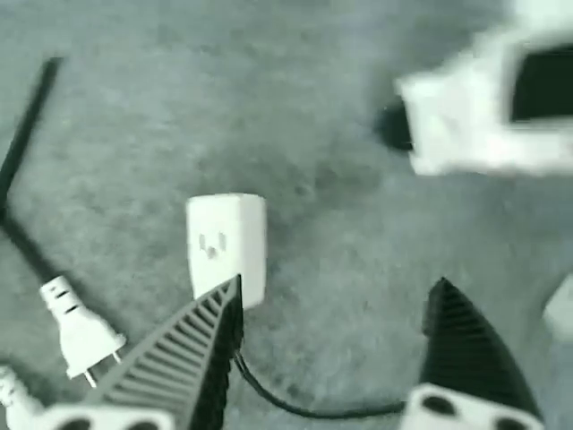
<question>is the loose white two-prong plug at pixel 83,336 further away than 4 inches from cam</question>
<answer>Yes.</answer>
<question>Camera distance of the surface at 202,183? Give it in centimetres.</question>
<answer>About 17.3 centimetres.</answer>
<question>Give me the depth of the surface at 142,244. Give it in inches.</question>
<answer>About 6.6 inches.</answer>
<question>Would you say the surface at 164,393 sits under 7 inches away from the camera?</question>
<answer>Yes.</answer>
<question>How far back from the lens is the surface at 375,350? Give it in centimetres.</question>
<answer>About 19.6 centimetres.</answer>
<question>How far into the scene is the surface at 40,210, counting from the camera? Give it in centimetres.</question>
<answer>About 15.8 centimetres.</answer>
